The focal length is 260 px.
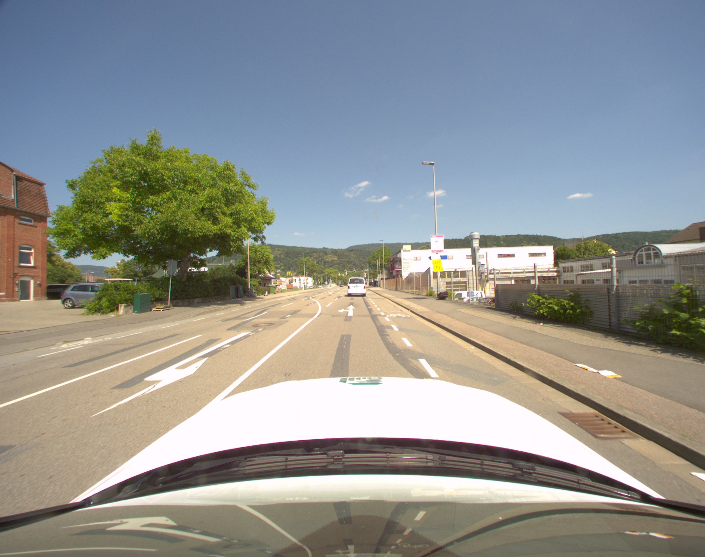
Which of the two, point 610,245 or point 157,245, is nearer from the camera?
point 157,245

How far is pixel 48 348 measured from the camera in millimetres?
8001

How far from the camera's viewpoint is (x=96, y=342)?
9077 mm

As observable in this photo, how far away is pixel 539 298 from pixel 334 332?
6.45 meters

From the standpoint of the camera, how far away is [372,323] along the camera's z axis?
9.89m

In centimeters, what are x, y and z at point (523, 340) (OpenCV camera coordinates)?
(386, 145, 614)

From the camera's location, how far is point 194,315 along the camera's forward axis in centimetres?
1539

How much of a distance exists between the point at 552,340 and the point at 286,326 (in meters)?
7.86

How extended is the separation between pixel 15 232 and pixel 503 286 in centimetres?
4170

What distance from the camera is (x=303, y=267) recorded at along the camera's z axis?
231 ft

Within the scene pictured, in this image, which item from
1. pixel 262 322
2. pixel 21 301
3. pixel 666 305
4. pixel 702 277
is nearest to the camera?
pixel 702 277

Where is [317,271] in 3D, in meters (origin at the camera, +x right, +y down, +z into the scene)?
(-11.03, -1.53, 72.15)

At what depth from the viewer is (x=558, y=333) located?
637cm

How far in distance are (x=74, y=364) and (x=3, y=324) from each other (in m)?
11.4

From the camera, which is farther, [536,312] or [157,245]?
[157,245]

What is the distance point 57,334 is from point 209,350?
8.56m

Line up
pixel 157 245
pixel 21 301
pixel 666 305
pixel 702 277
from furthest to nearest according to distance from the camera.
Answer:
pixel 21 301, pixel 157 245, pixel 666 305, pixel 702 277

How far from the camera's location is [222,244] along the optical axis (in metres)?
22.8

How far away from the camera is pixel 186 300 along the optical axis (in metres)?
19.0

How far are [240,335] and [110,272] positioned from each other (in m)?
89.8

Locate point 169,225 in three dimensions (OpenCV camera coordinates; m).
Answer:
(-10.38, -2.83, 14.55)

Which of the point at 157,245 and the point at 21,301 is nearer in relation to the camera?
the point at 157,245

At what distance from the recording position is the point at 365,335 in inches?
304
